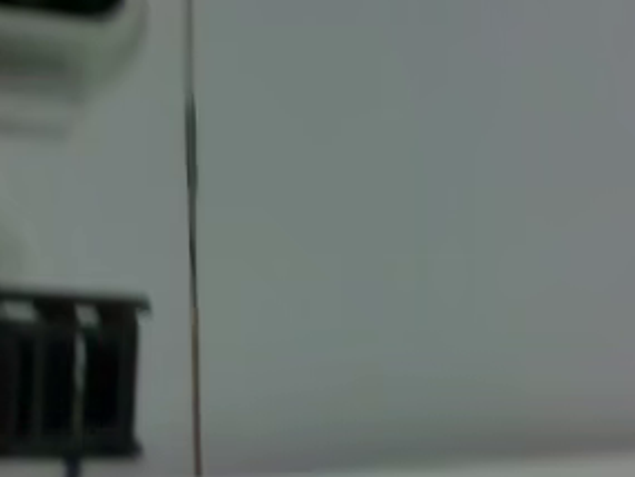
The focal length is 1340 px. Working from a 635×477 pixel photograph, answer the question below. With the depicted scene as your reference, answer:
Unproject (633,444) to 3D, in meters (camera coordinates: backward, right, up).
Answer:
(-0.707, 0.163, -0.107)

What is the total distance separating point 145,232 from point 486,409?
0.20m

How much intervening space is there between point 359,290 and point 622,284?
13.8 centimetres

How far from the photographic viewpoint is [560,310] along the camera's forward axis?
2.284 feet

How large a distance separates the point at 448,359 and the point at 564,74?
154 mm

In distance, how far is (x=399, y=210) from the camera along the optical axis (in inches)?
26.13

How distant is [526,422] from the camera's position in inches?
27.47

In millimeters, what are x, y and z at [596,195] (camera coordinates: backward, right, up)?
(-681, 138, 21)

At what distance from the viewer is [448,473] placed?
644mm

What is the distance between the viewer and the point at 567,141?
67.1cm

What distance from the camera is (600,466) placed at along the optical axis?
2.166ft

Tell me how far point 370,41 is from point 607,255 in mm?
167

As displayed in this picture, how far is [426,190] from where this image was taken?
0.66 metres

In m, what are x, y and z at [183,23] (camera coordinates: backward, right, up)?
(-0.610, -0.060, 0.097)

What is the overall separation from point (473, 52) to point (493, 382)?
17.1 cm

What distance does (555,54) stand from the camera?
2.181 ft

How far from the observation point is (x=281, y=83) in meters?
0.64

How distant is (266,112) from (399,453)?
186mm
